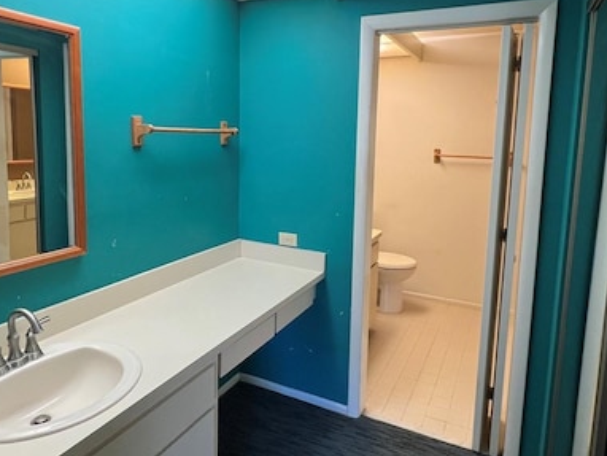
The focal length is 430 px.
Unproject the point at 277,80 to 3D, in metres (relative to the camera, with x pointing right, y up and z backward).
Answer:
(-0.14, 0.82, -2.29)

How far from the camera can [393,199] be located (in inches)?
163

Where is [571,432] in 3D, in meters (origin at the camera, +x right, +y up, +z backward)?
(0.92, -0.69, -1.56)

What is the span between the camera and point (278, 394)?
2670 millimetres

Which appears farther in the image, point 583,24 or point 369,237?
point 369,237

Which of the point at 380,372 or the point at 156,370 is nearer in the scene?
the point at 156,370

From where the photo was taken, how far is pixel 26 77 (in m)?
1.43

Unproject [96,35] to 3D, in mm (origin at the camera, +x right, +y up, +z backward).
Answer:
(-805, 753, -1602)

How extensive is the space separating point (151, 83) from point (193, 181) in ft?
1.74

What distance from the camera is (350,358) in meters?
2.43

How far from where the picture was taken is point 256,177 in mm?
2481

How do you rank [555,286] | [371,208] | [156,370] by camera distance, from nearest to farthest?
[156,370] → [555,286] → [371,208]

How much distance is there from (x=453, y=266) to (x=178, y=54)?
120 inches

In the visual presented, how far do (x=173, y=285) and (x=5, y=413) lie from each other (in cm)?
87

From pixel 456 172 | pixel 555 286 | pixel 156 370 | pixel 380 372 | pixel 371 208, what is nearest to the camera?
pixel 156 370

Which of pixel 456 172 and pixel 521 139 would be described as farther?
pixel 456 172

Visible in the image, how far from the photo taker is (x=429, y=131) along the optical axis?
12.5 ft

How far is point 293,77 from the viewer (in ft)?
7.36

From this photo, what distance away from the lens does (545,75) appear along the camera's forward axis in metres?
1.71

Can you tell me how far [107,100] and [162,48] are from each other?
0.39 m

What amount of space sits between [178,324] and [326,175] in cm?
104

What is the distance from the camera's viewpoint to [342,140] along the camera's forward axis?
2.19 metres

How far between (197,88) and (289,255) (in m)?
1.03
